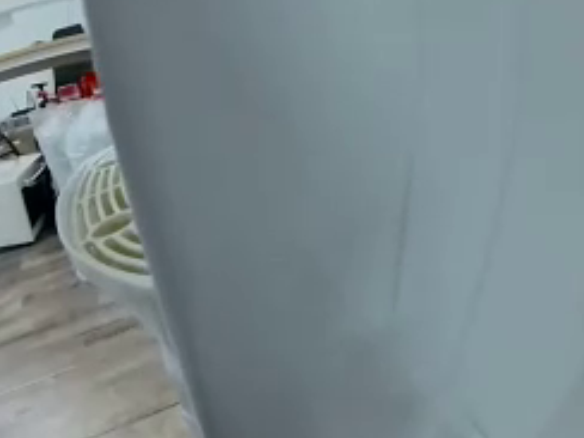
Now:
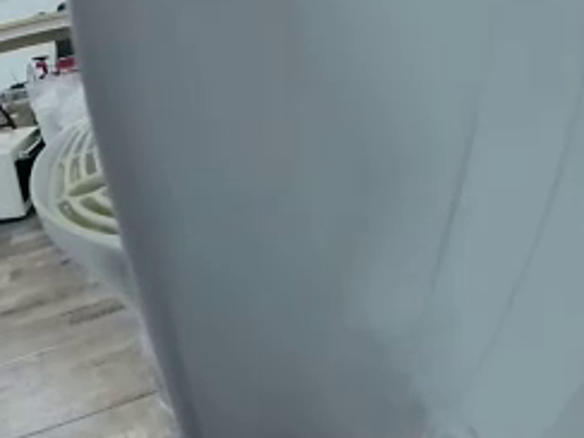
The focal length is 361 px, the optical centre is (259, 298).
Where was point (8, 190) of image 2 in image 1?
[16, 216]
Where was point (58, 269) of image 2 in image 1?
[70, 291]
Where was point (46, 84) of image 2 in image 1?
[48, 113]
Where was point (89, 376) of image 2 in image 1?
[106, 395]
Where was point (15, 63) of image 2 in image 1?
[15, 91]
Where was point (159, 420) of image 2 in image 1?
[176, 432]
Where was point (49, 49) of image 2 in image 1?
[47, 76]
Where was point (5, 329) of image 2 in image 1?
[21, 352]
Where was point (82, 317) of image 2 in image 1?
[96, 337]
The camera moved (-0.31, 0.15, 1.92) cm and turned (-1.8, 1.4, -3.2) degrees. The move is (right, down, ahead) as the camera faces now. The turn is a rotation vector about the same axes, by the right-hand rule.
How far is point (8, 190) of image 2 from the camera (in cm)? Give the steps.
Match in image 1: (16, 216)
Lens distortion: too large to triangulate
Depth ≈ 109.6 cm
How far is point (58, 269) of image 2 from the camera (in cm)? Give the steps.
Match in image 1: (70, 291)
Lens distortion: too large to triangulate
Depth ≈ 89.6 cm
